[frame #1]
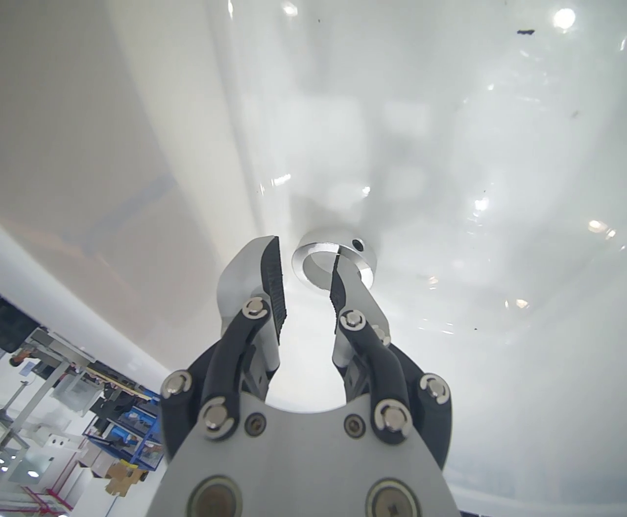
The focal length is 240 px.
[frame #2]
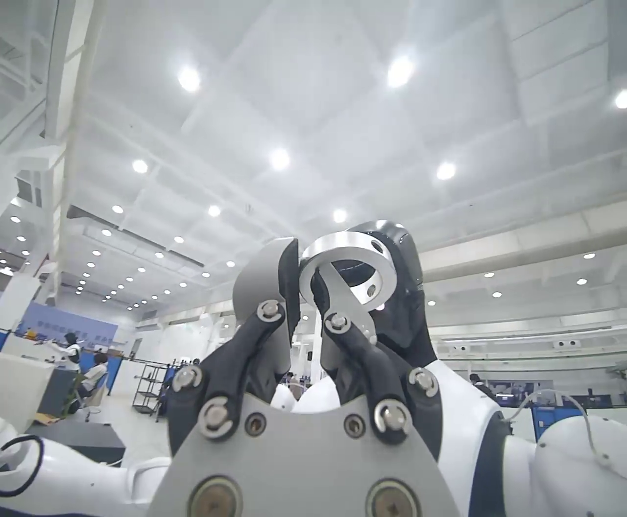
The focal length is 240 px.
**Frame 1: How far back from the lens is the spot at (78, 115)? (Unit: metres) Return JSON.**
{"estimate_m": 0.087}

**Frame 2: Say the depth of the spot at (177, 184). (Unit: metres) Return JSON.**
{"estimate_m": 5.137}

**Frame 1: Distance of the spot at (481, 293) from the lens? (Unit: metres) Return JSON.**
{"estimate_m": 0.131}

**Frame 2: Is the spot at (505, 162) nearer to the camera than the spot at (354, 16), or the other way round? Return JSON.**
{"estimate": "spot at (354, 16)"}

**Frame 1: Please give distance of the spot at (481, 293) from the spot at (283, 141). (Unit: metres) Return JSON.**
{"estimate_m": 0.135}

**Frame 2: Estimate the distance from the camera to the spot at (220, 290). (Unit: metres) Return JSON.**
{"estimate_m": 8.196}

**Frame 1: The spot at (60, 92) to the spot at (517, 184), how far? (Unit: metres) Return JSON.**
{"estimate_m": 0.181}

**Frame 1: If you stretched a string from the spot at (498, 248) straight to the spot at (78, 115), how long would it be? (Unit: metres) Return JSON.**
{"estimate_m": 0.195}

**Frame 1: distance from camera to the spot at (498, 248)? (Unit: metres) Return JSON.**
{"estimate_m": 0.109}

